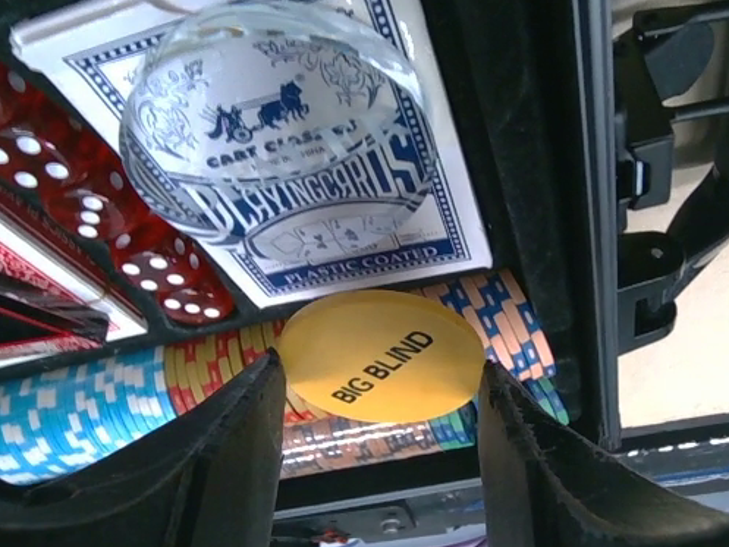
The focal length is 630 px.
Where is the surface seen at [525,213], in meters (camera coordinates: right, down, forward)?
(0.032, -0.012, 0.123)

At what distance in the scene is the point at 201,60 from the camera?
0.105 metres

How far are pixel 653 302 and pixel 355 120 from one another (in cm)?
9.1

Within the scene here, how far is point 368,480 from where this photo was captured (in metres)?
0.250

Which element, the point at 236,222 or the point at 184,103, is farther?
the point at 236,222

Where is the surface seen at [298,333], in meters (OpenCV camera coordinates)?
(-0.014, 0.013, 0.141)

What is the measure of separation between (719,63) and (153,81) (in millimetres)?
116

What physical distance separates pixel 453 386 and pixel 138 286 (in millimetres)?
85

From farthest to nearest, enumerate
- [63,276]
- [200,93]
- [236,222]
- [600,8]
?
[63,276] → [236,222] → [200,93] → [600,8]

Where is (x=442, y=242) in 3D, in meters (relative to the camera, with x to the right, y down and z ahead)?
(0.019, -0.007, 0.151)

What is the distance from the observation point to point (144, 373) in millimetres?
193

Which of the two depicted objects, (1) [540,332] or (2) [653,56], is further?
(1) [540,332]

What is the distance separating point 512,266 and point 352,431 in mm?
87

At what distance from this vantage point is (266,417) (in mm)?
120

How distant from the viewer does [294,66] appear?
0.106m

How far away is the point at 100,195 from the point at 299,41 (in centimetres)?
6.3

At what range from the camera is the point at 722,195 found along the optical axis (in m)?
0.151

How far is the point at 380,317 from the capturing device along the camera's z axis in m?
0.133

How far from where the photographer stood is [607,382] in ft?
0.554

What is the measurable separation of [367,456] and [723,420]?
0.833ft

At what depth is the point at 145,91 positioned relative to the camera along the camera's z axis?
109 millimetres

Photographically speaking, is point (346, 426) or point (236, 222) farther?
point (346, 426)

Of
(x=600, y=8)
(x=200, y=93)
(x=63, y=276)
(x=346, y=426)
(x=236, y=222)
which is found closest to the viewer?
(x=600, y=8)
